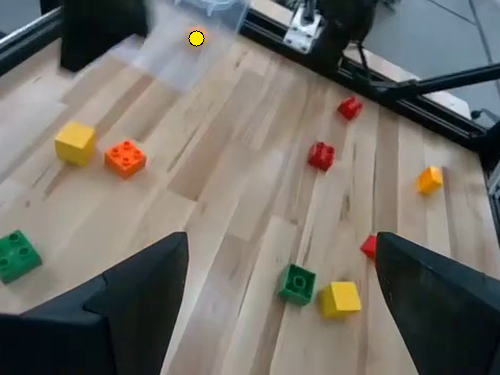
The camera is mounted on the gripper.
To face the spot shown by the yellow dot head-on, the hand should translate 3.2 inches to the left and 3.6 inches up.
